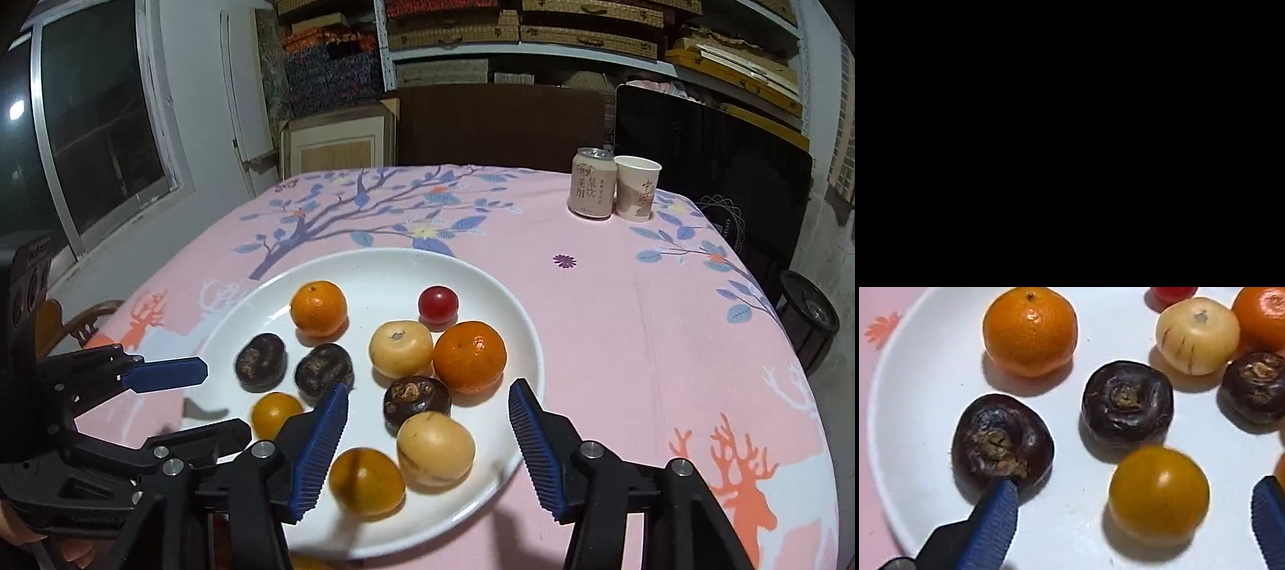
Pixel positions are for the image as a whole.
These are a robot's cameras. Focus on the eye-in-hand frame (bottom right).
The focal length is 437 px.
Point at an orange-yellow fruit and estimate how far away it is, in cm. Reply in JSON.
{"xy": [1158, 494], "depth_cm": 14.6}
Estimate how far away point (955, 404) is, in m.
0.200
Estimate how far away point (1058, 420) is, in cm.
20.4
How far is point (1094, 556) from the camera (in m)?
0.161
